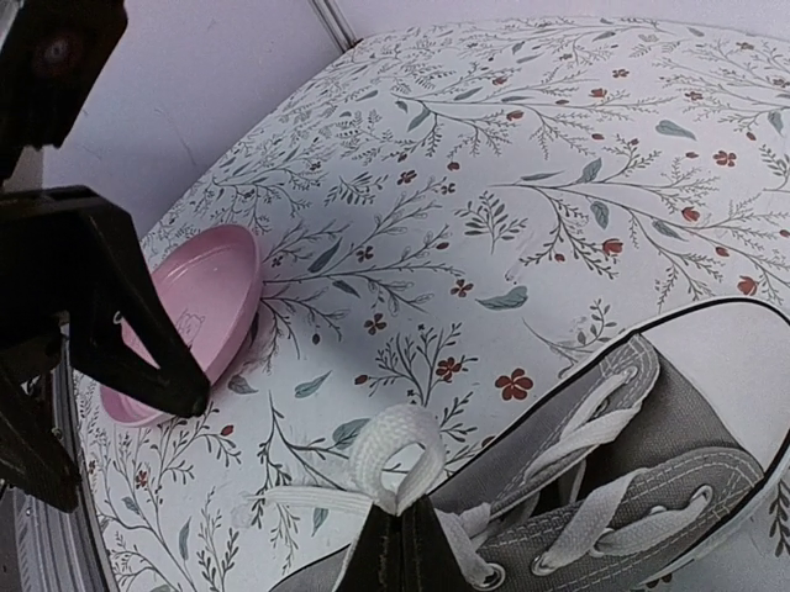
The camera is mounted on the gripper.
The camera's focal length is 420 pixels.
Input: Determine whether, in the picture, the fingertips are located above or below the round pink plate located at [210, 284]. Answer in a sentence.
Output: In the picture, the fingertips are below the round pink plate located at [210, 284].
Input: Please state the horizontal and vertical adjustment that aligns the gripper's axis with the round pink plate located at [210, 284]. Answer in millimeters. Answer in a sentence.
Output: Move the gripper 165 millimetres left and 53 millimetres down.
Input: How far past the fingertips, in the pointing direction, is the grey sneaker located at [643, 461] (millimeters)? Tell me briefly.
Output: About 7 millimetres along the axis.
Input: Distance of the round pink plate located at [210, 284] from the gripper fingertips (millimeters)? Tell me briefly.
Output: Estimated at 310 millimetres.
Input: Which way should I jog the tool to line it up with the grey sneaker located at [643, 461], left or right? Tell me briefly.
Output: Going by the photo, right.
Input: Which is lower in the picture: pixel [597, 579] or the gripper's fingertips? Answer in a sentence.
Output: Pixel [597, 579] is lower in the picture.
